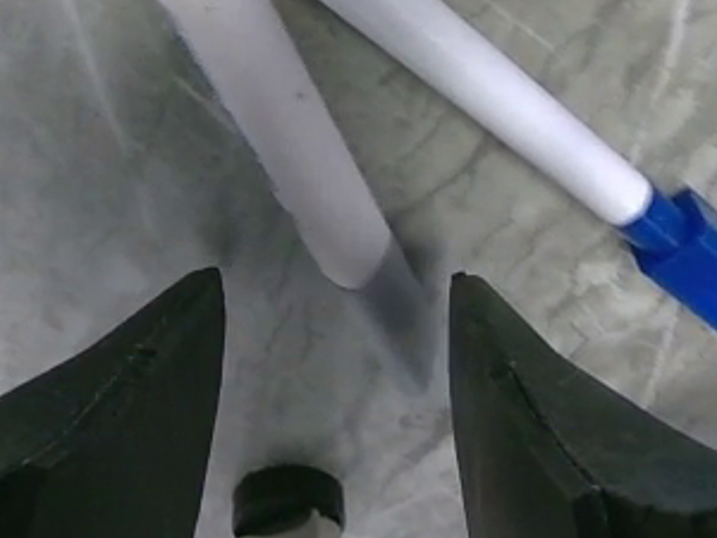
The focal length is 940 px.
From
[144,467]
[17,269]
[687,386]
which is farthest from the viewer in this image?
[687,386]

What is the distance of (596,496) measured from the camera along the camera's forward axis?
0.211ft

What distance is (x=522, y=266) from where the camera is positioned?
16.0cm

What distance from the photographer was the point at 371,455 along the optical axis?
7.65 inches

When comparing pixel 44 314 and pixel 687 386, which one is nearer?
pixel 44 314

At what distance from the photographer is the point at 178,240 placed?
5.98 inches

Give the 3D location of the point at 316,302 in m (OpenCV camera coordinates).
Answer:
(-0.007, 0.005, 0.163)

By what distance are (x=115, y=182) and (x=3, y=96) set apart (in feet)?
0.069

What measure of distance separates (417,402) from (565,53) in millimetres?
79

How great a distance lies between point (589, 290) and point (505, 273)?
16mm

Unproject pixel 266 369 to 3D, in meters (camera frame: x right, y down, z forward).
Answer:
(-0.017, 0.018, 0.175)

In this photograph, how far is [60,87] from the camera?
0.430 ft

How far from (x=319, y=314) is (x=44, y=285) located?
46 millimetres

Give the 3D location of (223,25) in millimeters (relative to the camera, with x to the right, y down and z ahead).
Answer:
(-17, -31, 117)

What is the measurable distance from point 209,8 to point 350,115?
0.030m

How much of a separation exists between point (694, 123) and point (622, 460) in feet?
0.261

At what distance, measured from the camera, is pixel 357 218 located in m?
0.143

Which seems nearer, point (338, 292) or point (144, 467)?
point (144, 467)

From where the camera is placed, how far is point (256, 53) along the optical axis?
121 mm

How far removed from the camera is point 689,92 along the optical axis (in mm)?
137

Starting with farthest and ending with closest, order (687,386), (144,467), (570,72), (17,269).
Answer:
1. (687,386)
2. (17,269)
3. (570,72)
4. (144,467)

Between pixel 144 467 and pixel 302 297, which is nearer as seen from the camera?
pixel 144 467

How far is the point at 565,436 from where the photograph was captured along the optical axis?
8.4 cm
